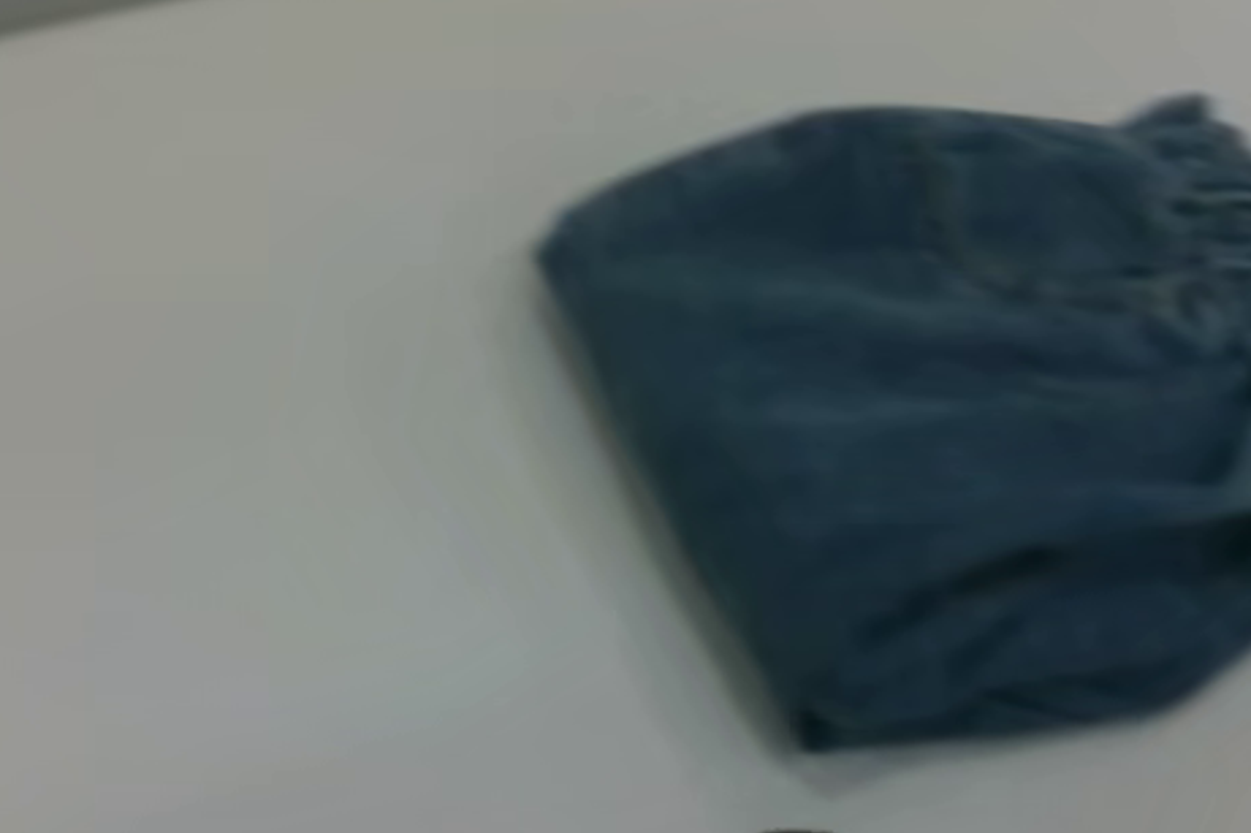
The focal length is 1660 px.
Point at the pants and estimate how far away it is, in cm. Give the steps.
Location: (970, 405)
Endpoints: (871, 106), (1195, 690)
Span in pixels = √((1195 - 871)² + (690 - 106)²) = 668 px
Real span ≈ 22.4 cm
Distance from the camera = focal length · real span / span in pixels = 1660 · 22.4 / 668 = 55.7 cm
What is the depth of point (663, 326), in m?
0.542
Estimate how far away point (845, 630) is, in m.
0.474
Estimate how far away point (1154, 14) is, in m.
0.718
